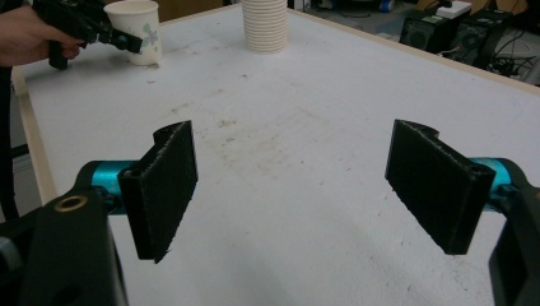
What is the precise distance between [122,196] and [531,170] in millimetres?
337

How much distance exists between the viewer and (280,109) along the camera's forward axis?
0.34 m

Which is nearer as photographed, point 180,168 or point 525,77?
point 180,168

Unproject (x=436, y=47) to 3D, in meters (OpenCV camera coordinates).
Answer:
(0.869, -0.547, 1.435)

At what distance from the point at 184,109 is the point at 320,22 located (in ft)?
1.20

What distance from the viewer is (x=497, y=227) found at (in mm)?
214

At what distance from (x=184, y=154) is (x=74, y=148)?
27.1 cm

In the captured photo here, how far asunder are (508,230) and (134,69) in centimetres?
48.3

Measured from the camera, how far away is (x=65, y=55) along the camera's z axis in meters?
0.41

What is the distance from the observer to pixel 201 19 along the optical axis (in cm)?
60.0

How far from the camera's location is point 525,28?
80.88 inches

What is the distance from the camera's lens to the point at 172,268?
0.651 ft

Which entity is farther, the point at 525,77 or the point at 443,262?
the point at 525,77

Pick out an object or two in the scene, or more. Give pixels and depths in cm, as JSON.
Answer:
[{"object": "cup", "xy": [135, 29], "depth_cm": 40.2}]

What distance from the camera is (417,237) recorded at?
210mm

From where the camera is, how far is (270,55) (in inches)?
18.00

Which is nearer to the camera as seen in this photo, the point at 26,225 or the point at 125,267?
the point at 26,225

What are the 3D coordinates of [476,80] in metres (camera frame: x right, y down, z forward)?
(0.284, -0.098, 0.376)
